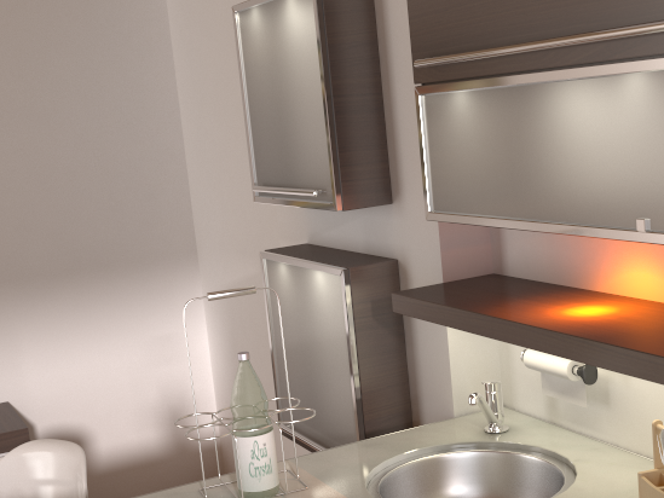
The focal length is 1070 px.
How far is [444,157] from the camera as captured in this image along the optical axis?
230cm

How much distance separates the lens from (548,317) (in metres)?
2.17

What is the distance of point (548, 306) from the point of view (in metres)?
2.28

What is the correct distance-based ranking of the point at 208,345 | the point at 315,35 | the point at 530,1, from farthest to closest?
the point at 208,345
the point at 315,35
the point at 530,1

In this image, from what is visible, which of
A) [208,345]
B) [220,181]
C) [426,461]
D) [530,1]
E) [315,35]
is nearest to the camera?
[530,1]

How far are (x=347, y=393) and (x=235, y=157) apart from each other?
1.65 metres

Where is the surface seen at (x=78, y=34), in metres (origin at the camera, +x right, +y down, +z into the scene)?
(-1.10, -0.93, 4.66)

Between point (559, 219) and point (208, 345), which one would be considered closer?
point (559, 219)

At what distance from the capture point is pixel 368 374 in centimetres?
288

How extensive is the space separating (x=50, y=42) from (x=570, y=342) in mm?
3262

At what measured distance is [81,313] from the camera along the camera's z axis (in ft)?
15.6

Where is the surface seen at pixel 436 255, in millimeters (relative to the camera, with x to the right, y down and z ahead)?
(262, 17, 2704)

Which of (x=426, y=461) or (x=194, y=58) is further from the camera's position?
(x=194, y=58)

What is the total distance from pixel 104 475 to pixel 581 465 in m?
3.05

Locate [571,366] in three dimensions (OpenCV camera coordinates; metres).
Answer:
(0.53, 0.26, 2.37)

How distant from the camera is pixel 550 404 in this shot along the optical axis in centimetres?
261

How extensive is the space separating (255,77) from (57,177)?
1.78 meters

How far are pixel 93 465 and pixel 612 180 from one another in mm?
3560

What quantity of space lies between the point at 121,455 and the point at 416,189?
2.68m

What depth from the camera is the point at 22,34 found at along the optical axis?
456 cm

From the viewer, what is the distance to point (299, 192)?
2.94 meters

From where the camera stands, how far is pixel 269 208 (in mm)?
4080

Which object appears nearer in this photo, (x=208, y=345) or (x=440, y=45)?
(x=440, y=45)
